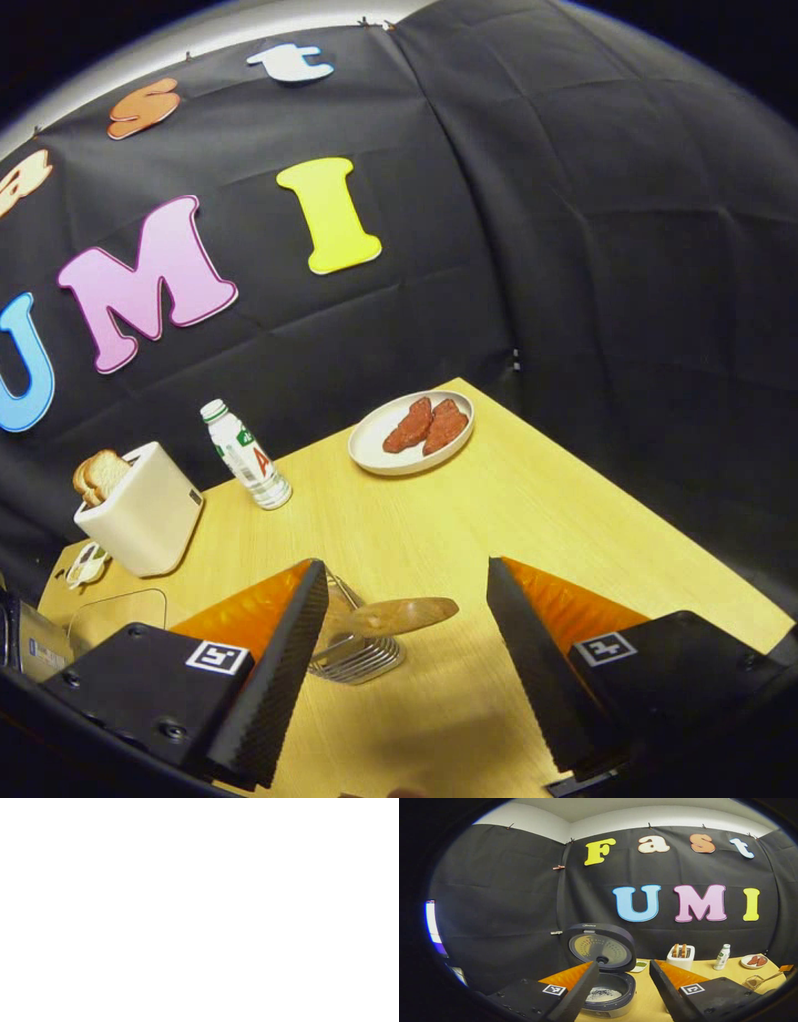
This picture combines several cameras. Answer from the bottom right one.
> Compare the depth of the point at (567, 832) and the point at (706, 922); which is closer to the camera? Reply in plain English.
The point at (706, 922) is the nearer one.
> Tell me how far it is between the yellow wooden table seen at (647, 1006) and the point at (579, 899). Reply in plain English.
They're about 96.3 centimetres apart.
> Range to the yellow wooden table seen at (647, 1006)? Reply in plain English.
It's about 33.9 centimetres away.
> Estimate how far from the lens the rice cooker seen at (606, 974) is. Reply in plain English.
43.3 centimetres.
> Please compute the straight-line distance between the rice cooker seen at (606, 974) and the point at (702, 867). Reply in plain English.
roughly 91.9 centimetres
